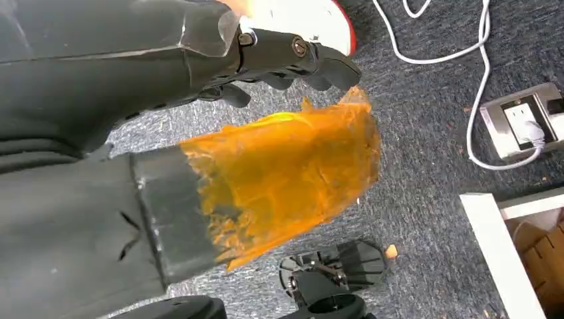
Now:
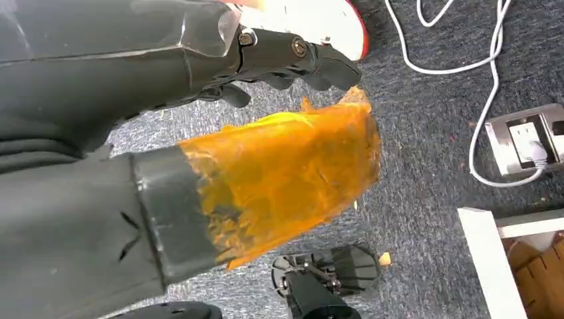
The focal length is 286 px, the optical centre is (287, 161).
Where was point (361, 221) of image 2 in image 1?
[365, 215]
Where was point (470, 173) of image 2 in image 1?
[469, 158]
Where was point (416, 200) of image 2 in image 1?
[417, 190]
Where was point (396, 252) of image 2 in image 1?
[401, 243]
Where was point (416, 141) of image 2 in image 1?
[412, 132]
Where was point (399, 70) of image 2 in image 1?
[390, 63]
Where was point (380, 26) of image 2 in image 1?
[368, 22]
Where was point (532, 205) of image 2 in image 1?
[534, 185]
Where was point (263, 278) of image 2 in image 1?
[271, 280]
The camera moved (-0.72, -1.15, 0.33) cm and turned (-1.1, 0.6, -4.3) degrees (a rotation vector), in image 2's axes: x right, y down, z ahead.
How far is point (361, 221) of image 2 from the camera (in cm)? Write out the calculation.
Match in image 1: (365, 215)
Lens distortion: small
With the camera's turn undone = (365, 215) rotated by (1.1, -0.6, 4.3) degrees = (357, 215)
Disparity in y = 215 - 221 = -6 px, too small to triangulate
Depth by eye ≈ 58.5 cm
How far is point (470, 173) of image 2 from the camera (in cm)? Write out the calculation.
Match in image 1: (469, 158)
Lens distortion: small
With the camera's turn undone = (469, 158) rotated by (1.1, -0.6, 4.3) degrees = (465, 166)
Disparity in y = 166 - 173 = -7 px, too small to triangulate
Depth by eye ≈ 51.8 cm
